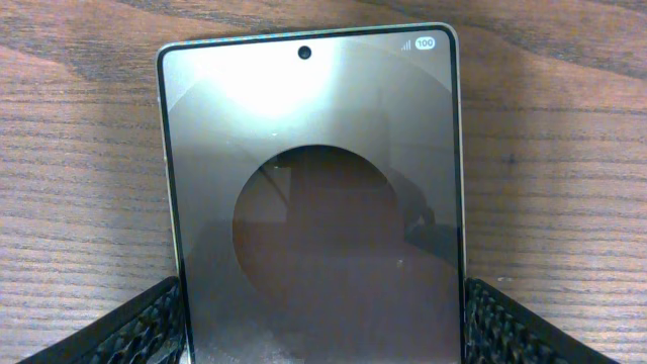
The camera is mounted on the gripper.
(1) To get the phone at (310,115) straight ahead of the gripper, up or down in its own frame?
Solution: It's up.
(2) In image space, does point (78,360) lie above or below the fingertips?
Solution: In the shot, point (78,360) is below the fingertips.
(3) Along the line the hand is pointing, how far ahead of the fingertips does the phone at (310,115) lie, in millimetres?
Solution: Roughly 15 mm ahead of the tips.
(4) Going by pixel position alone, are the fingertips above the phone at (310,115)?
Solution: No.
